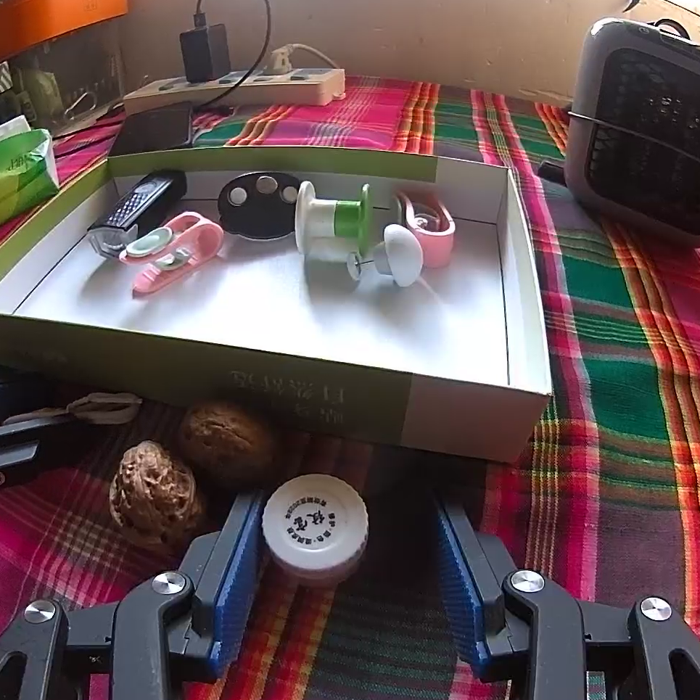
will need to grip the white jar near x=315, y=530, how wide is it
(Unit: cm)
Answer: 2.6
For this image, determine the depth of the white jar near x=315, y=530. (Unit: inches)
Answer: 4.1
